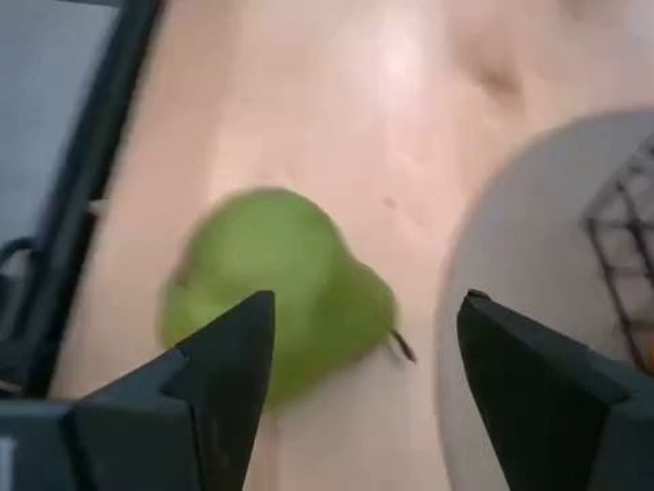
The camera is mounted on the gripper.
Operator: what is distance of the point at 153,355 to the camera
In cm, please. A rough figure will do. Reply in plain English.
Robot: The point at 153,355 lies at roughly 19 centimetres from the camera.
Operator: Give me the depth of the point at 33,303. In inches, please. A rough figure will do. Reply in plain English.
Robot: In camera coordinates, the point at 33,303 has a depth of 8 inches.
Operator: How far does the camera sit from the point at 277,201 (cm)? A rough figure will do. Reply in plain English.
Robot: The point at 277,201 sits 17 centimetres from the camera.
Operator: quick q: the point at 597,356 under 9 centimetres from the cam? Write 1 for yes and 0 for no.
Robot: 1
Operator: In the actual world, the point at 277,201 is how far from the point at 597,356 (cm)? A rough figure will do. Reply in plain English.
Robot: The point at 597,356 lies at a distance from the point at 277,201 of about 12 centimetres.
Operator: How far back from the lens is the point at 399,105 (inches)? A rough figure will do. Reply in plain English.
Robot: Looking through the camera, the point at 399,105 is about 10 inches away.
